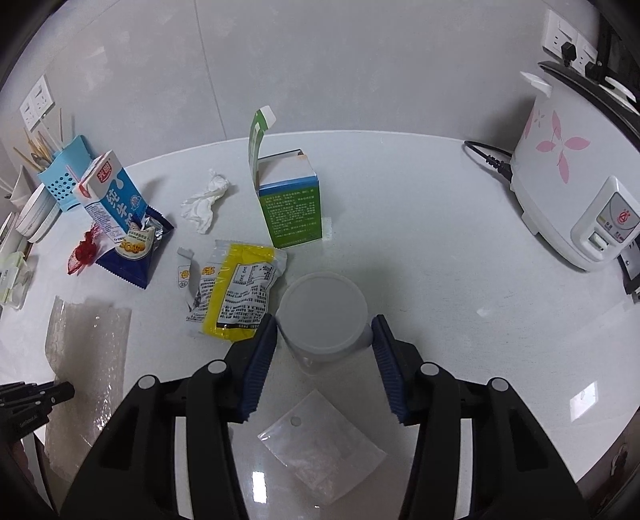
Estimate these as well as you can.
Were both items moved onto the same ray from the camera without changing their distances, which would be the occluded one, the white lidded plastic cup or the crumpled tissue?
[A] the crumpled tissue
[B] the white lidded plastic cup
A
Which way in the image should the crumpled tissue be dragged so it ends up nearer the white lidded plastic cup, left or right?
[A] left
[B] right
B
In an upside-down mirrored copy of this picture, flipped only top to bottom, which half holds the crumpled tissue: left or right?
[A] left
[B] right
A
